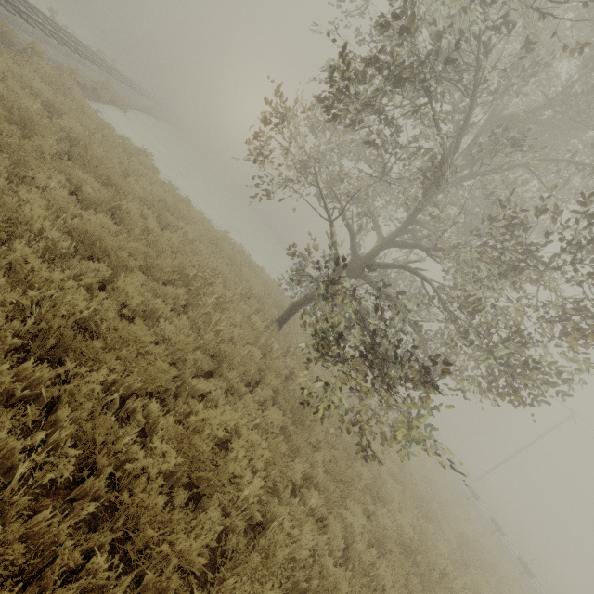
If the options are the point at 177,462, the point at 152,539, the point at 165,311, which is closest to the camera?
the point at 152,539

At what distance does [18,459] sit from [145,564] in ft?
4.82

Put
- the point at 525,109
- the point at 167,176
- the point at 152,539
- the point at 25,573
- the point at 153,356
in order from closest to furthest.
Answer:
the point at 25,573, the point at 152,539, the point at 153,356, the point at 525,109, the point at 167,176

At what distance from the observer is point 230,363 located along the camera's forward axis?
20.6ft

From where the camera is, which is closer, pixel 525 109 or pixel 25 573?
pixel 25 573

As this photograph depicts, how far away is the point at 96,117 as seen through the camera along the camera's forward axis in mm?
11312

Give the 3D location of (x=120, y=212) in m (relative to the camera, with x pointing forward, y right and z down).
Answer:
(7.63, -4.54, -2.18)

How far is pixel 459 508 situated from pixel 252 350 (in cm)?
1616

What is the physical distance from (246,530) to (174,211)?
10.0m

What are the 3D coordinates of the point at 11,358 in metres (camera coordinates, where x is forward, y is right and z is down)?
(2.92, -2.81, 0.61)

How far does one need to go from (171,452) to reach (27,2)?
70.5ft

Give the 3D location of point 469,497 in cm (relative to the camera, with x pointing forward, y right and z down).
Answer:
(1997, 1158, 1351)

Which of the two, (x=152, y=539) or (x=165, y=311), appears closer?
(x=152, y=539)

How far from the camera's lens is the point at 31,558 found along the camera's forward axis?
7.51 ft

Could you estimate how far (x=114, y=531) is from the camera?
276 cm

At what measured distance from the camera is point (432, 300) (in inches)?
343

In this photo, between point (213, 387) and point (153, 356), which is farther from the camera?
point (213, 387)

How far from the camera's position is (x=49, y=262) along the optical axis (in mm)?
4531

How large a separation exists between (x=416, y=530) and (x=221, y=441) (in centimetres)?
702

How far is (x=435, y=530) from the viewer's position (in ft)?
31.2
